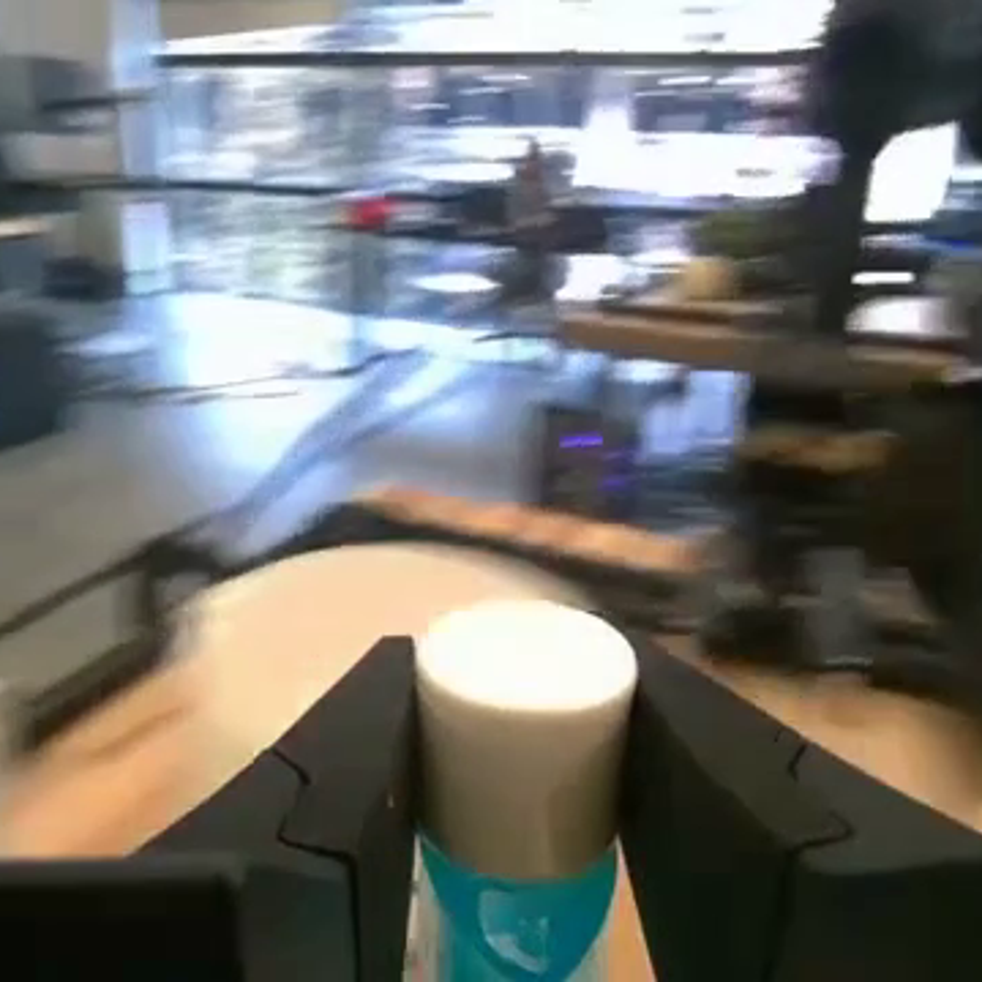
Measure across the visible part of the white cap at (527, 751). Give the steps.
Real span ~ 2.8 cm
Edges: (527, 601), (527, 879)
Span in pixels = 879 - 601 = 278 px
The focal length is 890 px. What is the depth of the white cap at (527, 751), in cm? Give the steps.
Distance from the camera = focal length * real span / span in pixels = 890 * 2.8 / 278 = 9.0 cm
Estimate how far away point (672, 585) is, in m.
0.698
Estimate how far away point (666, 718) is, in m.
0.080
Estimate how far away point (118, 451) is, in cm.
357.9
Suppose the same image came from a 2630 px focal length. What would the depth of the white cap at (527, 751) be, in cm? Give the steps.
Distance from the camera = focal length * real span / span in pixels = 2630 * 2.8 / 278 = 26.5 cm
